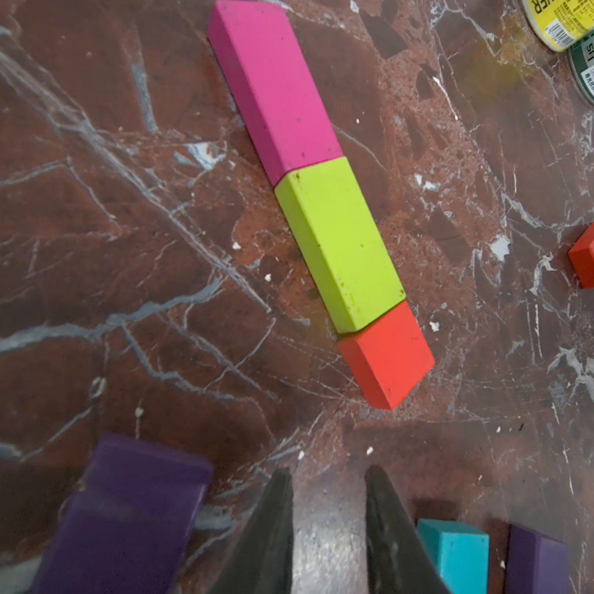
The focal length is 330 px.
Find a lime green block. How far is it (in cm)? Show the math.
Position in the image: (318, 192)
Endpoints: (305, 259), (376, 227)
Size in the image = √((376 − 305)² + (259 − 227)²) = 78 px
Physical size ≈ 3.2 cm
Depth = focal length × physical size ÷ size in the image = 330 × 3.2 ÷ 78 = 13.5 cm
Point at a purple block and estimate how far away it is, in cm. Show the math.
Position in the image: (116, 547)
Endpoints: (66, 506), (184, 550)
Size in the image = √((184 − 66)² + (550 − 506)²) = 126 px
Physical size ≈ 2.9 cm
Depth = focal length × physical size ÷ size in the image = 330 × 2.9 ÷ 126 = 7.6 cm
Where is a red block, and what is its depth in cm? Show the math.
Position in the image: (387, 353)
Endpoints: (371, 323), (409, 392)
Size in the image = √((409 − 371)² + (392 − 323)²) = 79 px
Physical size ≈ 3.0 cm
Depth = focal length × physical size ÷ size in the image = 330 × 3.0 ÷ 79 = 12.5 cm
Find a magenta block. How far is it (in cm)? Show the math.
Position in the image: (251, 38)
Endpoints: (234, 98), (307, 67)
Size in the image = √((307 − 234)² + (98 − 67)²) = 79 px
Physical size ≈ 3.1 cm
Depth = focal length × physical size ÷ size in the image = 330 × 3.1 ÷ 79 = 12.9 cm
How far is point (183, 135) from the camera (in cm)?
11.7
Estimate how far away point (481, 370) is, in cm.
17.7
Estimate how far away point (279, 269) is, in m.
0.127
